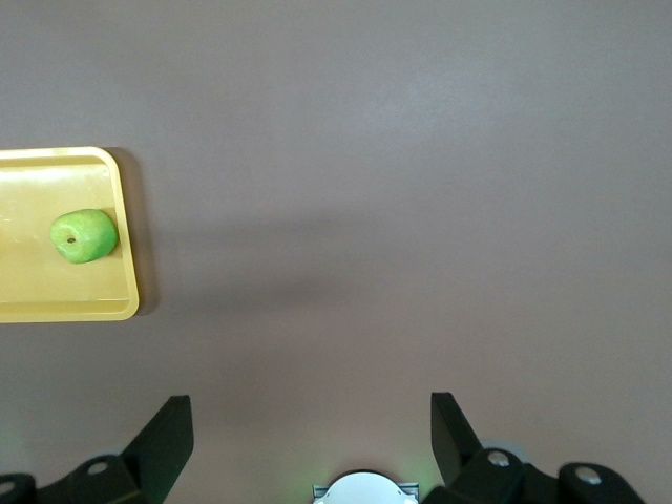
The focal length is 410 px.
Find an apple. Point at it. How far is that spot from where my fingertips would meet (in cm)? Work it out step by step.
Where the fingertips would meet: at (311, 401), depth ≈ 16.4 cm
Apple: at (84, 236), depth ≈ 55.3 cm
Ahead = object depth - fingertip depth = 55.3 - 16.4 = 38.9 cm
Right of the fingertips ≈ -33.8 cm
Down from the fingertips ≈ -8.3 cm
Straight-line distance = sqrt(ahead^2 + right^2 + down^2) = sqrt(38.9^2 + (-33.8)^2 + (-8.3)^2) = 52.2 cm
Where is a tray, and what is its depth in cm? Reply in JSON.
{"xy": [42, 285], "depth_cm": 64.9}
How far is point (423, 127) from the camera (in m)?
0.567
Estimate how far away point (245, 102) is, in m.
0.572
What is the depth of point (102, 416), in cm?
71.4
